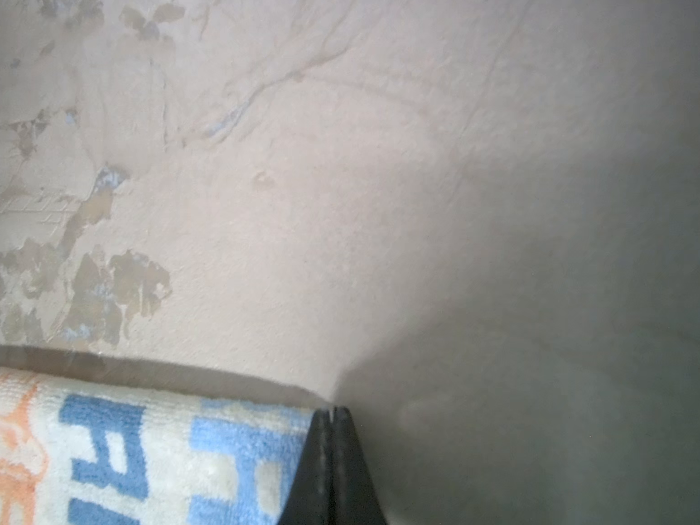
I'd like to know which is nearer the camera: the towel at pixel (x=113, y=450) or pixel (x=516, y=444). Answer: Pixel (x=516, y=444)
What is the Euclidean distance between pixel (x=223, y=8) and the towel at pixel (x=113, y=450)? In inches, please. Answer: Approximately 7.0 inches
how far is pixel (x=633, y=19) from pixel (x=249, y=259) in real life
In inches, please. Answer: Approximately 5.3 inches
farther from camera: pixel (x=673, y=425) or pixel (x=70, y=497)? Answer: Pixel (x=70, y=497)
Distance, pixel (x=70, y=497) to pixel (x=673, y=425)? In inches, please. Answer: Approximately 8.0 inches
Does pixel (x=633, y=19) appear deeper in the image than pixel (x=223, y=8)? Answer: No
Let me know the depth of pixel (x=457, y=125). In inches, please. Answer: Approximately 3.9 inches
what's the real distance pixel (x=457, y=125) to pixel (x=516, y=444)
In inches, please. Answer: Approximately 3.5 inches
